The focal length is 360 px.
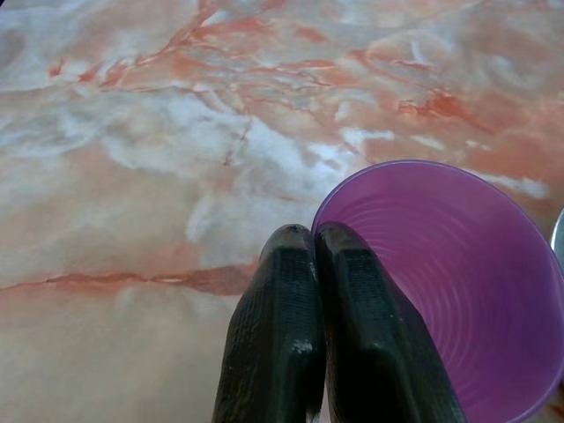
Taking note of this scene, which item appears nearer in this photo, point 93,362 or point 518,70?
point 93,362

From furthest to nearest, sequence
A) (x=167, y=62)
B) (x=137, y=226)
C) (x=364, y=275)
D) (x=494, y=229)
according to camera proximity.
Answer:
(x=167, y=62), (x=137, y=226), (x=494, y=229), (x=364, y=275)

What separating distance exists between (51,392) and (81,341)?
0.069 ft

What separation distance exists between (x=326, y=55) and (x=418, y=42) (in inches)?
3.45

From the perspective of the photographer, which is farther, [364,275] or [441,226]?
[441,226]

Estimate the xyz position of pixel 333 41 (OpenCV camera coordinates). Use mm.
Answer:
(41, -145, 303)

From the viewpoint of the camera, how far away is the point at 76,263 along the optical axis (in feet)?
0.583

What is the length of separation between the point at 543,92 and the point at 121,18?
350mm

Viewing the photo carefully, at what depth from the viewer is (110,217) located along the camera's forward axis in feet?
0.634

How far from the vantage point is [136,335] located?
0.161 meters

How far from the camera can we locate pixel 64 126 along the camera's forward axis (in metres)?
0.227

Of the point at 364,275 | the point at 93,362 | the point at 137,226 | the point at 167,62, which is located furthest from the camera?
the point at 167,62

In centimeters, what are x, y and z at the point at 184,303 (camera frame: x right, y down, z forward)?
(-4.8, 4.3, 17.0)

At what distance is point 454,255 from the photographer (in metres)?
0.131

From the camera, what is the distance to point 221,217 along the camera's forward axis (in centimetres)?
19.8

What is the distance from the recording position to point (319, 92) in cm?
26.4

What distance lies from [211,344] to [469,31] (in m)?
0.348

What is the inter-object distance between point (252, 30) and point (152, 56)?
0.288 ft

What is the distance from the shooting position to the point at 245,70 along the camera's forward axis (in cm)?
27.2

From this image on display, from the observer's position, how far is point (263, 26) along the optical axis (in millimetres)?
307

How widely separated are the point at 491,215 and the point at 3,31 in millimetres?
355

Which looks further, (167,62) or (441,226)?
(167,62)

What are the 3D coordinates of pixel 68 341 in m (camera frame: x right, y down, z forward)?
(-0.096, 0.057, 0.157)
